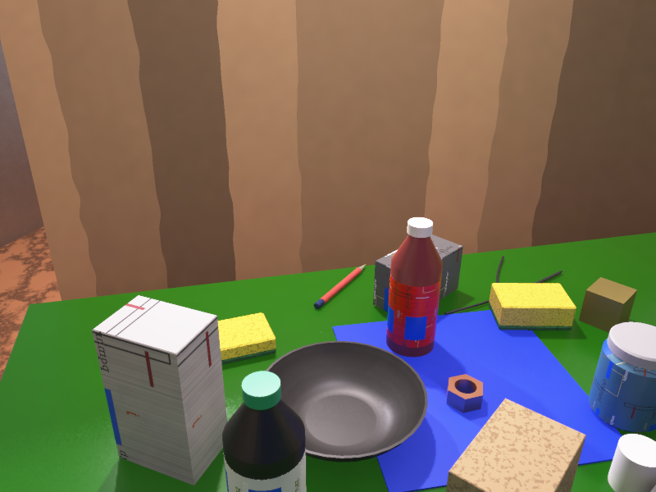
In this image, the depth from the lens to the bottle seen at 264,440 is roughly 44.9 cm.
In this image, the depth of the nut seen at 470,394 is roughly 65.6 cm.
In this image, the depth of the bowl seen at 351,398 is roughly 67.3 cm.
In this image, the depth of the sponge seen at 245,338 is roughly 74.5 cm.
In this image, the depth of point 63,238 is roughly 105.0 cm.
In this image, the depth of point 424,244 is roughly 69.5 cm.
